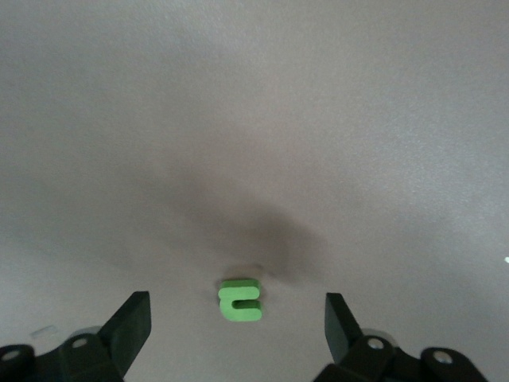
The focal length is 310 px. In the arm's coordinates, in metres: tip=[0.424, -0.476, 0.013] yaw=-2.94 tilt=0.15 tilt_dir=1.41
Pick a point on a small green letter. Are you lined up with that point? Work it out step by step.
Small green letter: pixel (239, 305)
Spot straight below the gripper: (240, 296)
Error right in the image ≈ -0.001 m
Error up in the image ≈ -0.009 m
Image right, in the arm's axes = (cos(yaw), sin(yaw)) = (cos(-2.94), sin(-2.94)) = (-0.980, -0.200)
Image up, in the arm's axes = (-sin(yaw), cos(yaw)) = (0.200, -0.980)
Move = error right × image right + error up × image up = -0.001 × (-0.980, -0.200) + (-0.009) × (0.200, -0.980) = (-0.001, 0.009) m
New position = tip + move = (0.424, -0.476) + (-0.001, 0.009) = (0.423, -0.467) m
Length of the move = √((-0.001)² + 0.009²) = 0.009 m
Lined up (within 0.02 m)? 0.009 < 0.02, so yes
